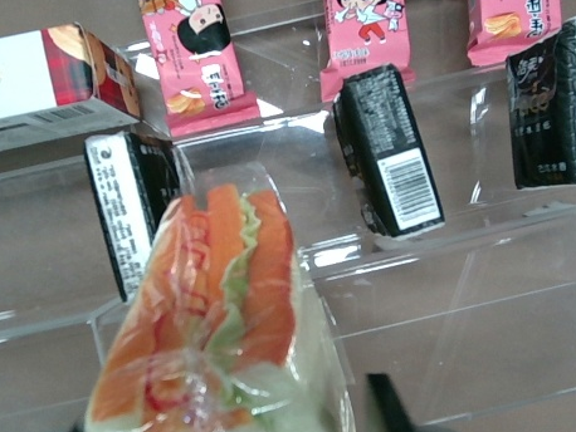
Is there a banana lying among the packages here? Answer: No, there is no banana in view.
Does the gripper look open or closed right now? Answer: It's hard to tell, because only a blurry dark tip that may be part of the gripper shows at the bottom edge.
Next, the distance between point (66,318) and point (254,32). [inches] Answer in JSON. Answer: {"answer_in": 9.8}
How far back from the lens is point (73,94)? [inches] Answer in JSON. Answer: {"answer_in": 9.6}
What's the range from the camera to the sandwich located at (210,344)? [inches] Answer in JSON. Answer: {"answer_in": 4.4}
How much is the distance from point (415,170) to the sandwich located at (210,344)? [inches] Answer in JSON. Answer: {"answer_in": 5.3}
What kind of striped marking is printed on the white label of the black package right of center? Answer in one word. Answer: Barcode
